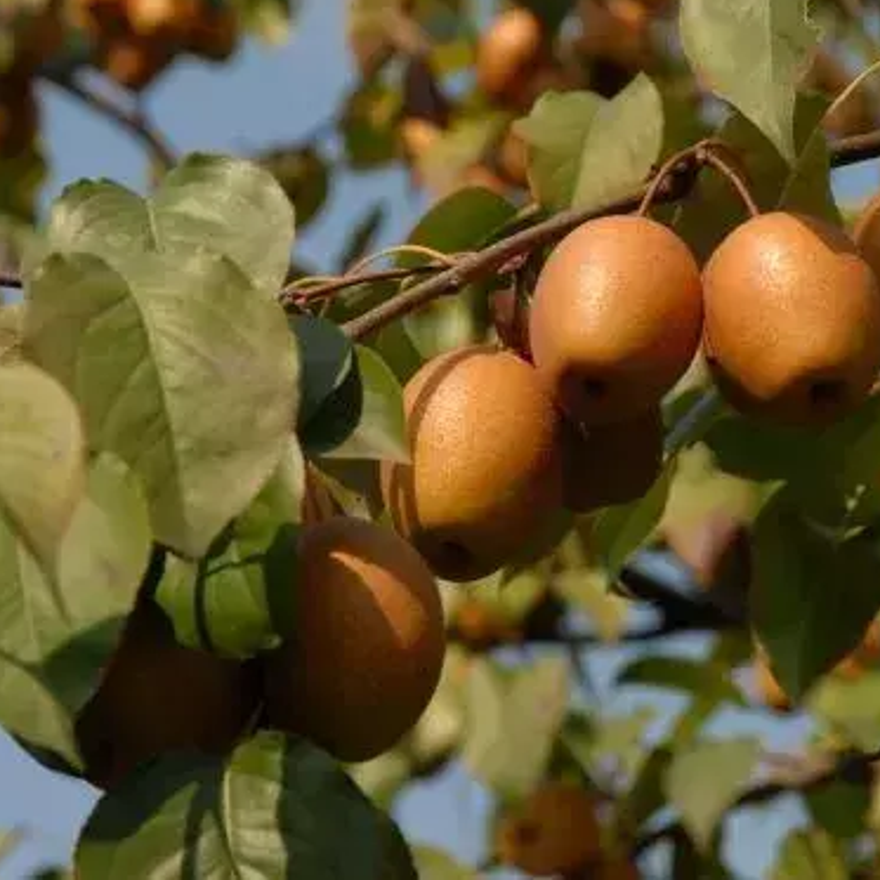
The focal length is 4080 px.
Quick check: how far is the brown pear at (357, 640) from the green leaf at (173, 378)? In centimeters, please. It's about 8.0 centimetres.
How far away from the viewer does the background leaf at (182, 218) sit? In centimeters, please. Depth: 104.3 centimetres.
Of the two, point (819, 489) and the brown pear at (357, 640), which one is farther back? Farther: point (819, 489)
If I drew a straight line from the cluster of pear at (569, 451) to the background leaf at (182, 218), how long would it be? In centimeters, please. I get 11.9 centimetres.
